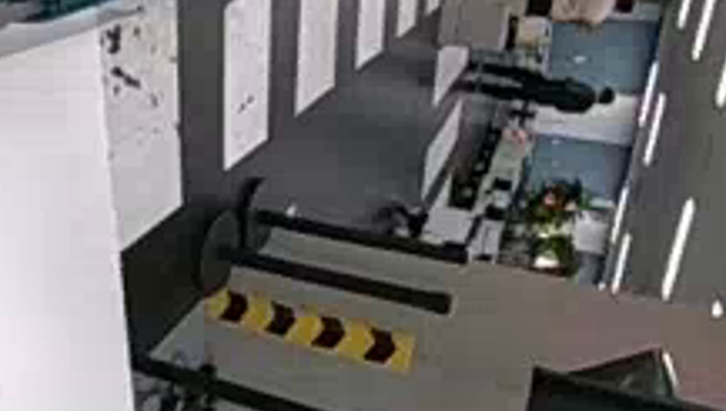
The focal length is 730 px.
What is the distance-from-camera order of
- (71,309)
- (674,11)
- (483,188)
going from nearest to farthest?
(71,309), (483,188), (674,11)

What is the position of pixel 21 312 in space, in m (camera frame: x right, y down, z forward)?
(-0.273, 0.087, 0.551)

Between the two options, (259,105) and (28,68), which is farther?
(259,105)

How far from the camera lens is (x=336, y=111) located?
3953 mm

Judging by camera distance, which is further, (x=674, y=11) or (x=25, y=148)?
(x=674, y=11)

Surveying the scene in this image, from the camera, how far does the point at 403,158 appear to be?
6.097 meters

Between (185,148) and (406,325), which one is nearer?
(185,148)

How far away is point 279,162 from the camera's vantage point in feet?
10.661

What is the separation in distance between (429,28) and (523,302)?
360.8cm

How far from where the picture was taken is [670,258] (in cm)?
891.4

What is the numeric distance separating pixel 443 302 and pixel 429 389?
349 mm

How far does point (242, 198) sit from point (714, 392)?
1770mm

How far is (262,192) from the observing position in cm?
311.6

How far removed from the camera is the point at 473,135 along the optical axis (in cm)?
1069.6

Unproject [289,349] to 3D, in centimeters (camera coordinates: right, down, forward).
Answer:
(-28.4, 54.1, 274.6)

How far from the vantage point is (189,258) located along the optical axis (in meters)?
2.548

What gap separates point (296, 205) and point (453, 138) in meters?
5.285

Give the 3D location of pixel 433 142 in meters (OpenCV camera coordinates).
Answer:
(0.671, -0.645, 7.471)

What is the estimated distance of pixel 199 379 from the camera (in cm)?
188.5

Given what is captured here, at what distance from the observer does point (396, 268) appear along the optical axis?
3235mm

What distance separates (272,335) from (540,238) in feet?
28.540

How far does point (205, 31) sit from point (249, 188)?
31.95 inches

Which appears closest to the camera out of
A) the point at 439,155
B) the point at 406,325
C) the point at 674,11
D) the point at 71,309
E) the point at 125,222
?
the point at 71,309
